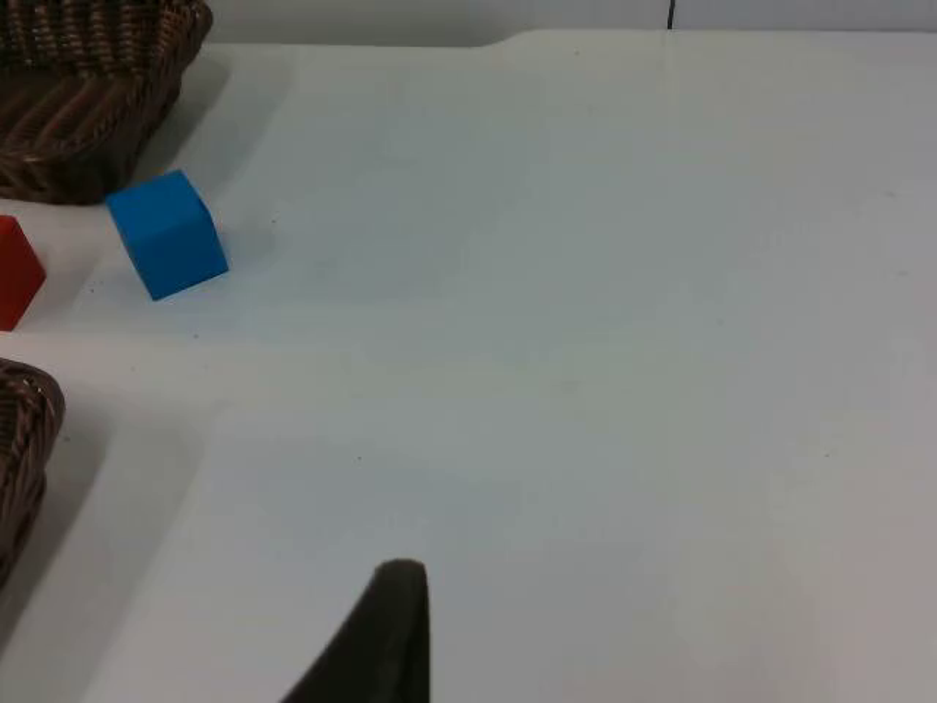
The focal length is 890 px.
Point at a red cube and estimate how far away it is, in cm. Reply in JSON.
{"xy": [31, 277], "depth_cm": 55.3}
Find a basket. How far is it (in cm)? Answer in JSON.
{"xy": [92, 69], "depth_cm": 69.1}
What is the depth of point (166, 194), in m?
0.539
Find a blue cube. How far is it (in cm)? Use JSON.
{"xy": [161, 216], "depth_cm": 52.6}
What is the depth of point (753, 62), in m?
0.691
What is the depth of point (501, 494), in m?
0.449
